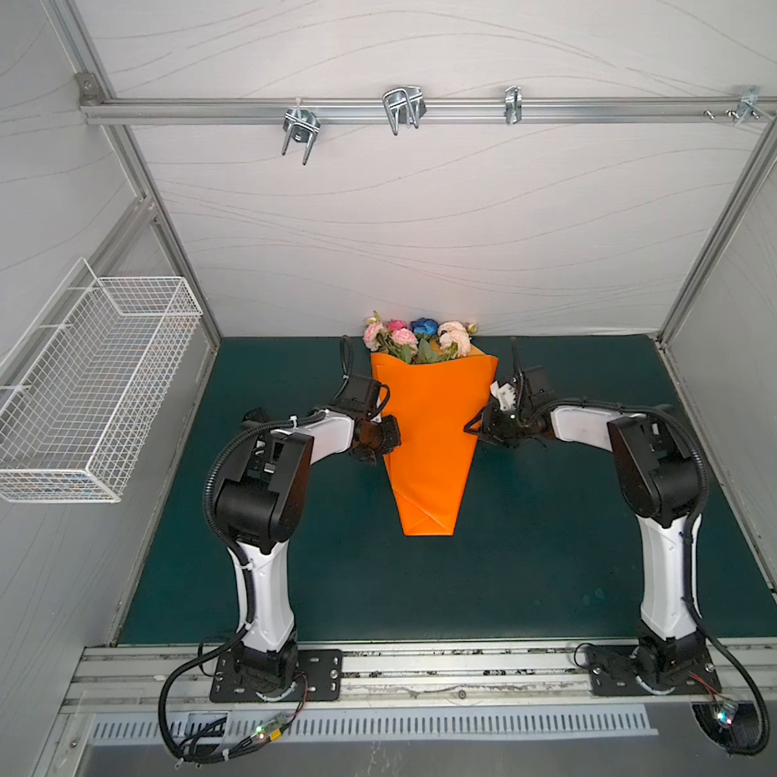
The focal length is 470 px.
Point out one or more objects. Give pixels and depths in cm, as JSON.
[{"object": "white vent grille", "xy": [269, 728], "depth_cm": 69.4}, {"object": "aluminium front rail", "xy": [103, 676], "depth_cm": 76.3}, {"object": "white wire basket", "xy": [71, 413], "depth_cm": 69.6}, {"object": "small metal bracket", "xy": [513, 107], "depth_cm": 80.4}, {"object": "right metal bolt clamp", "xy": [748, 104], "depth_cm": 78.4}, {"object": "aluminium top crossbar", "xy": [96, 111], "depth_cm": 79.1}]
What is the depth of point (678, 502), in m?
0.584
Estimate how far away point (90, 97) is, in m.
0.782
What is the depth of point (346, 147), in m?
0.890
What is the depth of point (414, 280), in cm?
113.3
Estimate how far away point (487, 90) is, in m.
0.822
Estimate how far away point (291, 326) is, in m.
1.232
